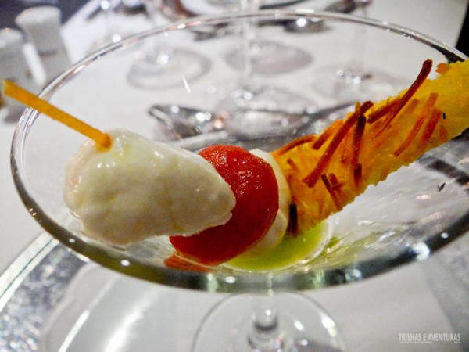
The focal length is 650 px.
Tell me the distance from the viewpoint to the spoon at (238, 119). Give it in metres. No need to be exact.
I'd estimate 0.43 m.
Which has the larger distance to the camera, point (198, 88) or point (423, 197)?
Point (198, 88) is more distant.
Find the distance between the glass base at (356, 84) and the camera. Give it in metres. No need to be exact.
Around 0.46 m.
Say whether point (352, 73) is located less than 0.2 m from the camera that shot this. Write 1 for yes and 0 for no.
0
At what distance from the camera does point (19, 298) appear? Give it in metres. No need to be exact.
Approximately 0.34 m.
Checking: how far is the glass base at (356, 84) from the spoon at (238, 119)? Give it in metres. No need to be exact.
That's roughly 0.09 m.
